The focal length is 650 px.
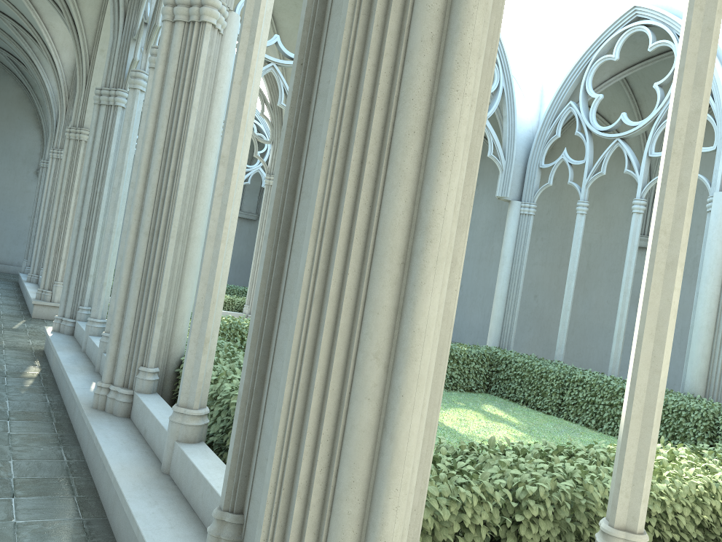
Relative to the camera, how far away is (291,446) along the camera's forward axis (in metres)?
2.29

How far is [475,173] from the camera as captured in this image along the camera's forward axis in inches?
103

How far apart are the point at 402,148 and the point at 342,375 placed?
32.5 inches

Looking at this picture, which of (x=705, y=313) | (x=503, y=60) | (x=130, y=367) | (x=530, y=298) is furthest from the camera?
(x=530, y=298)

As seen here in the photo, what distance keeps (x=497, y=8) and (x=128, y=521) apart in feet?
11.1

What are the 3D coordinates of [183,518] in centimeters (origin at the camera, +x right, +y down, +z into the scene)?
(-99, 138, 361)

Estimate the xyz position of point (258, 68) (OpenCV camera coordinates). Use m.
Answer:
(-0.70, -1.39, 4.42)

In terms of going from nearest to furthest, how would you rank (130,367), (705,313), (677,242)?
(677,242) → (130,367) → (705,313)

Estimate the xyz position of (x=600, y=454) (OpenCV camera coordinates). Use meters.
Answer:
(1.59, 1.22, 4.30)

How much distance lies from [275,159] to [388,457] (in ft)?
47.1

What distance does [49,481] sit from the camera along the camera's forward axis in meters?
4.75

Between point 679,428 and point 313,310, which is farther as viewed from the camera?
point 679,428

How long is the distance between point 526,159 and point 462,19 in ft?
40.6

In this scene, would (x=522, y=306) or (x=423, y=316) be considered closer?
(x=423, y=316)

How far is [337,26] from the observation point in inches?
102

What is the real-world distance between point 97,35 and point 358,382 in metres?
13.6

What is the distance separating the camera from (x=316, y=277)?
2.31 m

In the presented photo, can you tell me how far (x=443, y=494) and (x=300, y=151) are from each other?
71.6 inches

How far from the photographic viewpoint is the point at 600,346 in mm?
16776

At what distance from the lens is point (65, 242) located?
1356 cm

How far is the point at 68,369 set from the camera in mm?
7077

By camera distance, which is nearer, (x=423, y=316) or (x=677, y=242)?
(x=423, y=316)

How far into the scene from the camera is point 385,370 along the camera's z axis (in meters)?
2.26
